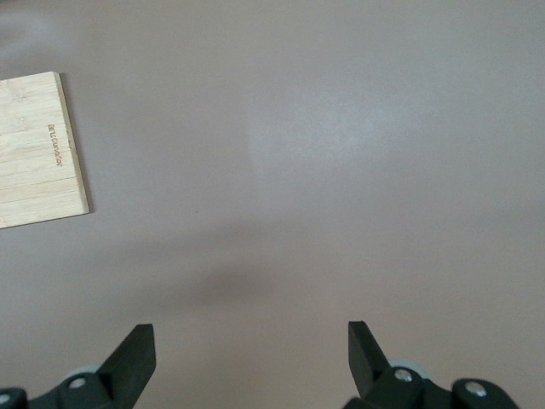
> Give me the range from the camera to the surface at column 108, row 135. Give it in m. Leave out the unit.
0.551
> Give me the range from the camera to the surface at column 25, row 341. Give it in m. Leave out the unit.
0.587
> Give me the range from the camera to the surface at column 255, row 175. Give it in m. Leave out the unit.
0.553
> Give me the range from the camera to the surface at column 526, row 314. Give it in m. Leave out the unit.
0.567
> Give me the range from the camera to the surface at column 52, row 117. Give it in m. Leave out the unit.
0.531
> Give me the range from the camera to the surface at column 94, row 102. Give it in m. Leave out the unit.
0.546
